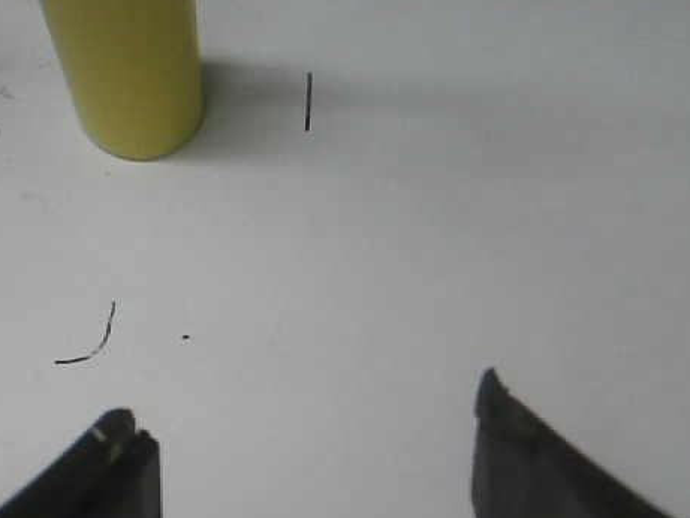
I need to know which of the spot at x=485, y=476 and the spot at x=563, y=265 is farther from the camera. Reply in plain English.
The spot at x=563, y=265 is the farther one.
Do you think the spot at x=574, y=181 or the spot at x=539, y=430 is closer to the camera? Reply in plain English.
The spot at x=539, y=430 is closest.
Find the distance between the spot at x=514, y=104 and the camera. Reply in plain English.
Looks like 408 mm.
